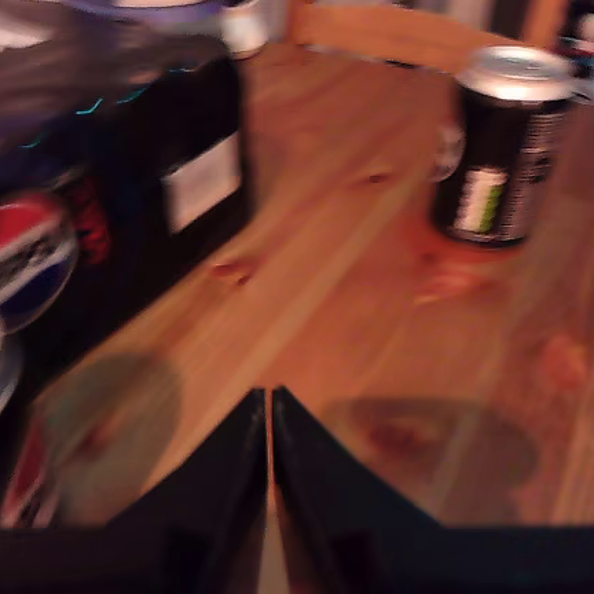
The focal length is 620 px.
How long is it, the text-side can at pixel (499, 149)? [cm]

11.8cm.

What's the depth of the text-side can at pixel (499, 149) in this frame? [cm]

35.5cm.

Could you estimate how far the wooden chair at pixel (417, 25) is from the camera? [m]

0.743m.

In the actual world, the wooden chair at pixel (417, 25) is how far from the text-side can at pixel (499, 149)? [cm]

45.1cm.

